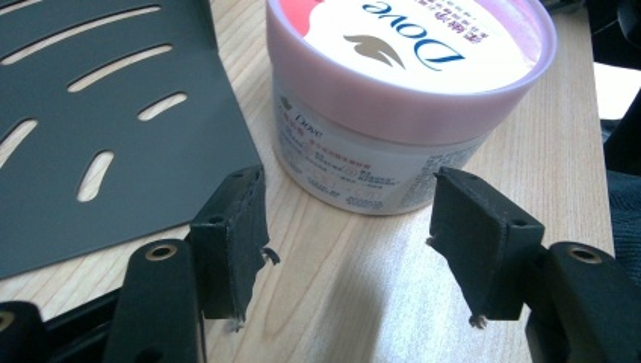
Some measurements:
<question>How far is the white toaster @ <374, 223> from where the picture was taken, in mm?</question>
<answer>No white toaster in view, so I can't say.</answer>
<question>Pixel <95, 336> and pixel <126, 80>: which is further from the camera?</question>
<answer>pixel <126, 80></answer>
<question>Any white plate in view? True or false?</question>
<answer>false</answer>
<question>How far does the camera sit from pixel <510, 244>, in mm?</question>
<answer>about 71mm</answer>
